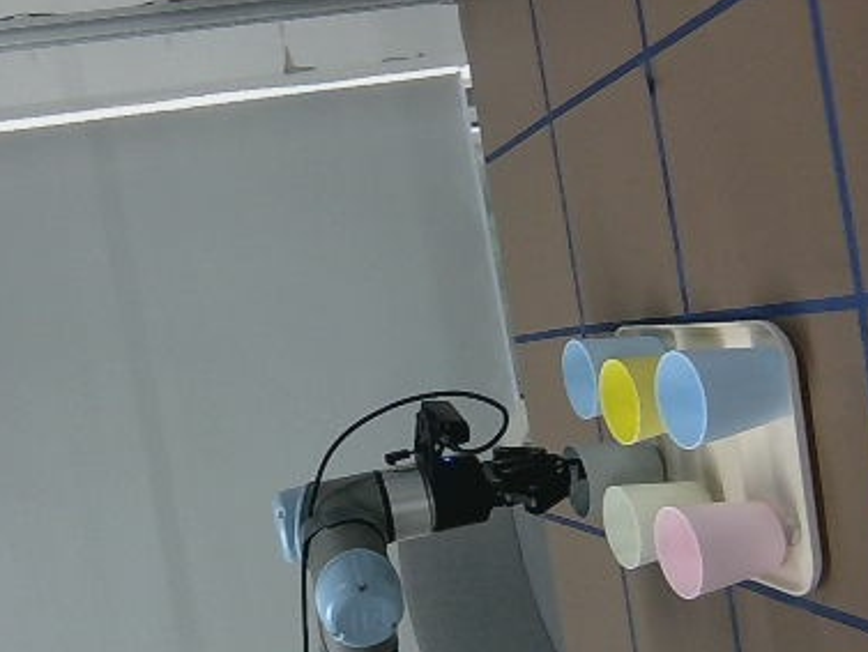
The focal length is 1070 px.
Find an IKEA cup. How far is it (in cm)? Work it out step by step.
Position in the image: (710, 544)
Endpoints: (658, 559), (778, 519)
Size in the image = √((778 - 658)² + (559 - 519)²) = 126 px
Physical size ≈ 10.0 cm
Distance = focal length · physical size / size in the image = 1070 · 10.0 / 126 = 84.9 cm
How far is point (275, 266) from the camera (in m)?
2.552
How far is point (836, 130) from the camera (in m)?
0.724
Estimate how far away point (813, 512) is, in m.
0.824
